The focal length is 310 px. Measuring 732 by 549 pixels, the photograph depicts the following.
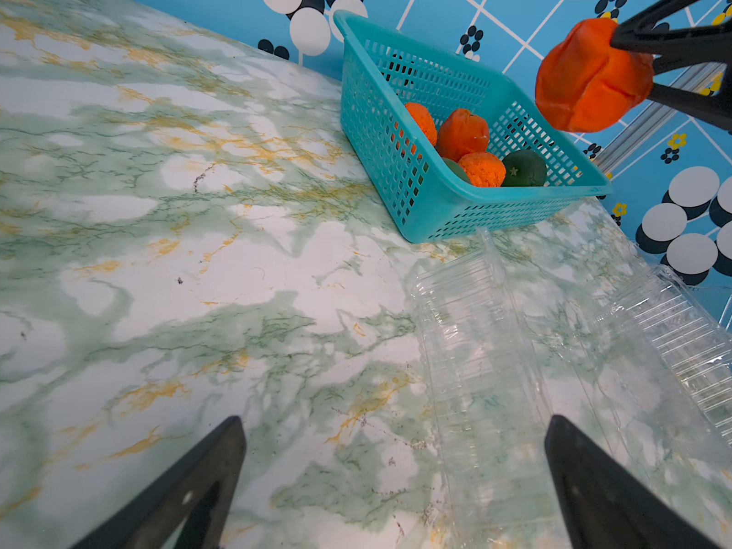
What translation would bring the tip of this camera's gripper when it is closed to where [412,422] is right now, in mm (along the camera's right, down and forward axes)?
(28, 55, 130)

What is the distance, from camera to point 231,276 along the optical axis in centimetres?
23.3

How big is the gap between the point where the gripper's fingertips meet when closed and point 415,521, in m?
0.14

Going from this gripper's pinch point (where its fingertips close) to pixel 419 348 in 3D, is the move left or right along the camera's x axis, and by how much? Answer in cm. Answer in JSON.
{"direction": "right", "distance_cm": 3.9}

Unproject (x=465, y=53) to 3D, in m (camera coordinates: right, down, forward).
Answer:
(0.170, -0.349, 0.489)

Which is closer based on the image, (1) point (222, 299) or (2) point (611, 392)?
(1) point (222, 299)

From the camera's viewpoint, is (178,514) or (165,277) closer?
(178,514)

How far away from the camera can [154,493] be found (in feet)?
0.23

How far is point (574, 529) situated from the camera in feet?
0.26

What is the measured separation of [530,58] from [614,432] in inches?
22.02

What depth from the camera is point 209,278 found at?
0.23 m

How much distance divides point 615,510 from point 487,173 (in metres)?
0.36

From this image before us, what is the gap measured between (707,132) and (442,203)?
73.6cm

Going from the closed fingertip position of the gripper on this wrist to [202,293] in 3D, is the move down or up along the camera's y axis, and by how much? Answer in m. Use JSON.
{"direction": "up", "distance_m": 0.034}

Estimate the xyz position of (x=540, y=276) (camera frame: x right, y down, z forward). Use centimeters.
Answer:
(24.1, 0.2, 40.4)

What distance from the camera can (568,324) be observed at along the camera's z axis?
370mm

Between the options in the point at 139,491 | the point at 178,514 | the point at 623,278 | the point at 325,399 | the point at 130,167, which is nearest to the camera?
the point at 178,514

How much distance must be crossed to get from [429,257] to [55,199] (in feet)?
0.98

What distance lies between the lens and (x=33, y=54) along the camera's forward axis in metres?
0.27

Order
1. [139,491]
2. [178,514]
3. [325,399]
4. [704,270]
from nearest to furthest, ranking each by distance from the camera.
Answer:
[178,514]
[139,491]
[325,399]
[704,270]

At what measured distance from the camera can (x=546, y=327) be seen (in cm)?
34.9

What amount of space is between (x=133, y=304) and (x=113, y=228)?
57 millimetres

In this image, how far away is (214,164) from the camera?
11.14 inches

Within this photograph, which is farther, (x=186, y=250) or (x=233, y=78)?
(x=233, y=78)

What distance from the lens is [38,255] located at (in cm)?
19.5

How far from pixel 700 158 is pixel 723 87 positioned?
61.1 centimetres

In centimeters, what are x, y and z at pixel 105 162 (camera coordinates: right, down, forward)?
(-19.3, -7.9, 24.3)
